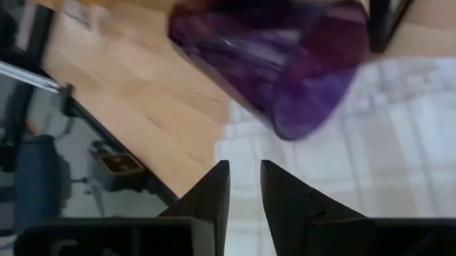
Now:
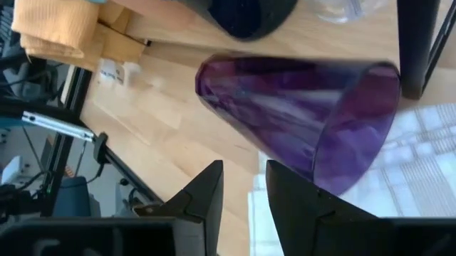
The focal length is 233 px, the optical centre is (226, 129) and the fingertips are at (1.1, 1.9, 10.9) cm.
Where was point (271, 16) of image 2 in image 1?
out of view
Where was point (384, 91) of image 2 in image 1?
[351, 40]
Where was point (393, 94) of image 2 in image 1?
[359, 43]
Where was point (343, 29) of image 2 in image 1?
out of view
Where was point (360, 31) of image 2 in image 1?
out of view
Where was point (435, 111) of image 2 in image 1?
[396, 63]
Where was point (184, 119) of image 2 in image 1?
[157, 70]
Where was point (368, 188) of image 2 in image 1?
[326, 136]
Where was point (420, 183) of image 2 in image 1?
[373, 132]
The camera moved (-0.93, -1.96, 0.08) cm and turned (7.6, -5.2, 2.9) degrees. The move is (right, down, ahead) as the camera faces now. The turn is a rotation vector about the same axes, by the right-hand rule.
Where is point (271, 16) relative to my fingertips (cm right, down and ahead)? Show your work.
In image 1: out of view, so can't triangulate
Depth by eye: about 21.2 cm
Right of the camera = (x - centre x) * depth / focal length = (271 - 226) * 21.2 / 233 = 4.1 cm
Down from the camera = (y - centre y) * depth / focal length = (16 - 129) * 21.2 / 233 = -10.3 cm
From the fingertips = (right, down, depth) - fingertips = (4.1, -10.3, 21.2) - (1.1, 1.9, 10.9) = (3.0, -12.2, 10.3) cm
Between the fingers? no
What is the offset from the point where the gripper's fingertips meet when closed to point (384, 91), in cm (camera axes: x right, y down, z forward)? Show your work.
In image 1: (351, 40)
Lens distortion: small
With the camera's turn undone = (351, 40) rotated by (-7.6, 5.2, -2.9) degrees = (369, 64)
Parallax in y = 64 - 91 = -27 px
Pixels from centre = 64 - 129 = -65 px
Depth = (focal length * move down - pixels from centre * move ahead) / parallax = (233 * (-1.96) - (-65) * 0.08) / (-27) = (-456.68 - (-5.2)) / (-27) = -451.48 / (-27) = 16.7 cm
Right of the camera: about 11.5 cm
Down from the camera: about -2.8 cm
From the fingertips = (right, down, depth) - fingertips = (11.5, -2.8, 16.7) - (1.1, 1.9, 10.9) = (10.4, -4.7, 5.8) cm
Between the fingers? no
